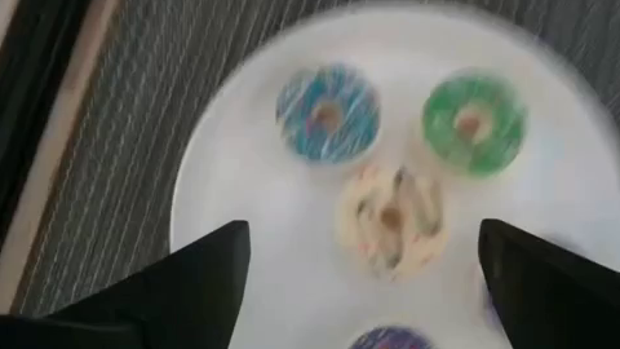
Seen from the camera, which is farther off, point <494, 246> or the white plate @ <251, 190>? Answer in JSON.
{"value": "white plate @ <251, 190>"}
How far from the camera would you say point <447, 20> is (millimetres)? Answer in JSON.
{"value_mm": 173}
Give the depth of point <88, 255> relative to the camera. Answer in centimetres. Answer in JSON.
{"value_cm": 19.4}
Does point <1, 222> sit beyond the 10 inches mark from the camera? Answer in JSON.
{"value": false}
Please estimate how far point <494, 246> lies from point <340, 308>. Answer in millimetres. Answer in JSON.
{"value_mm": 104}
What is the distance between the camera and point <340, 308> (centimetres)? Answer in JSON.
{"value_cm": 18.6}
